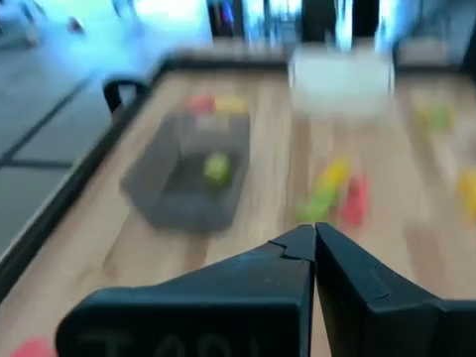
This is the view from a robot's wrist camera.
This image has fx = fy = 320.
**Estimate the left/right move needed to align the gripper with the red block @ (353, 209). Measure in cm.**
That's 8.5 centimeters right.

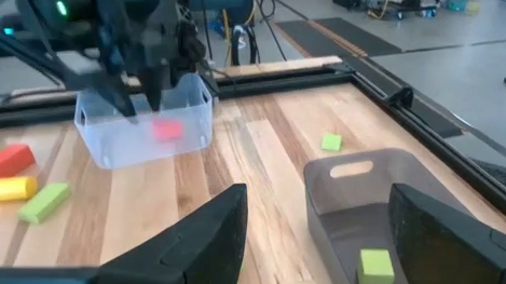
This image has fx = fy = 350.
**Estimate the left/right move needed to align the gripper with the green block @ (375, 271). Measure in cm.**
That's 7.6 centimeters right.

